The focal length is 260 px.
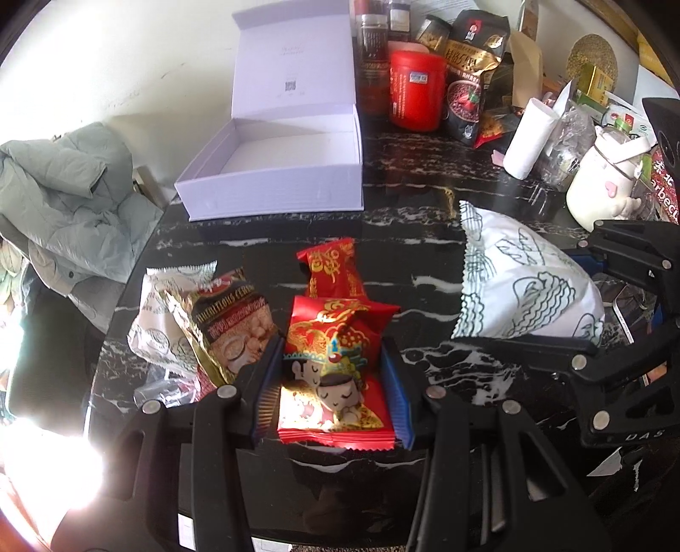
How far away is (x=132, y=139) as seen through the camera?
0.60 meters

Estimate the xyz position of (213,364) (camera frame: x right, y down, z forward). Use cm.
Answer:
(-7.8, 6.1, 15.3)

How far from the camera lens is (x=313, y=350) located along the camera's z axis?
0.10 m

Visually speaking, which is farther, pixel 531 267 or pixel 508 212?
pixel 508 212

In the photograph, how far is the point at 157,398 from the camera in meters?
0.15

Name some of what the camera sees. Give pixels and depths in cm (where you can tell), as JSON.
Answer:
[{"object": "red packet", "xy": [336, 365], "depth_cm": 9.7}, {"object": "scuffed white wall", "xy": [128, 64]}, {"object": "black marble table", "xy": [425, 204], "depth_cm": 29.1}]

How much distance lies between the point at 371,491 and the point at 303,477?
0.05 meters

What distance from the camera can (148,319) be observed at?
17.0 centimetres

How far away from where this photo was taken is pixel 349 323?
0.347 feet

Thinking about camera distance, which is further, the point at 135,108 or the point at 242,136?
the point at 135,108

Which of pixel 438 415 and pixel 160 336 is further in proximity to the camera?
pixel 160 336

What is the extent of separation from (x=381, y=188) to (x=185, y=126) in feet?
2.19

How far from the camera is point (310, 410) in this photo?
0.10 meters

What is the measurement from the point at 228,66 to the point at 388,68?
409 millimetres

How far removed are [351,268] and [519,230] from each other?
5.65 inches

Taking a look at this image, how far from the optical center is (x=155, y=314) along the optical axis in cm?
17.2

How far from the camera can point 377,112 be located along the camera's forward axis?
1.447ft

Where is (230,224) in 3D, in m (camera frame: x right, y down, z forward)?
(-0.121, -0.056, 0.293)
